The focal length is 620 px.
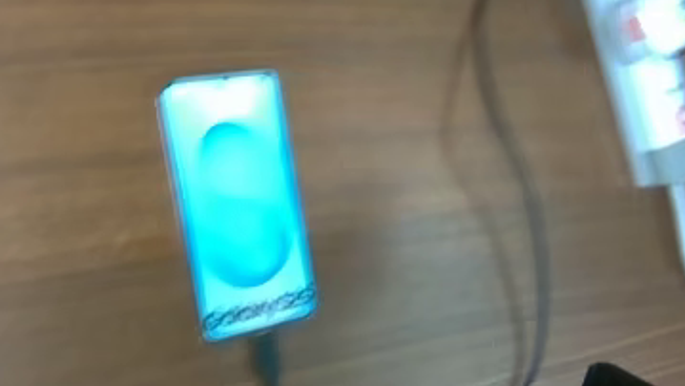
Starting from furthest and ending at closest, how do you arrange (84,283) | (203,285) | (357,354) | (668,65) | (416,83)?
(668,65) > (416,83) > (357,354) > (203,285) > (84,283)

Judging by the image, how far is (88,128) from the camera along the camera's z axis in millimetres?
316

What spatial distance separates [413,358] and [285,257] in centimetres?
11.4

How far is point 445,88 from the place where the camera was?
432 mm

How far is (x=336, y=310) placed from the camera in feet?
1.247

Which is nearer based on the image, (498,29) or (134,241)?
(134,241)

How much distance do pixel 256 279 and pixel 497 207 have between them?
0.189m

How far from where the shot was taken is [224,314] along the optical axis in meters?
0.337

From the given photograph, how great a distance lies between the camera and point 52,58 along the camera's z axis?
0.309 meters

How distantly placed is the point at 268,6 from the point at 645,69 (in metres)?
0.306

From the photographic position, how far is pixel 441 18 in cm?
43.5

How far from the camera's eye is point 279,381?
359mm

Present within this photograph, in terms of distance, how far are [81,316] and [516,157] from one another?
0.312 meters

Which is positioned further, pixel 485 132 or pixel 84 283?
pixel 485 132

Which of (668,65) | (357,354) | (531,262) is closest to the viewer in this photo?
(357,354)

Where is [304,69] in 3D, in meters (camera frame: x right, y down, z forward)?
(-0.024, -0.076, 0.380)

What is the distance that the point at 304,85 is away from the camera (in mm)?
380

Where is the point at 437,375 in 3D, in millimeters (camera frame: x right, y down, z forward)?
(61, 118, 413)

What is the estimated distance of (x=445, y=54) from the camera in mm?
434

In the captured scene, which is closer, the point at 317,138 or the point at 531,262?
the point at 317,138

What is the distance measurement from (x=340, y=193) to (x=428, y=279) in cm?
8.5

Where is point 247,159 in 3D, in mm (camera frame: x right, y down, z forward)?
(-55, -19, 350)

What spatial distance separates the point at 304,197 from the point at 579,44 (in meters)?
0.269
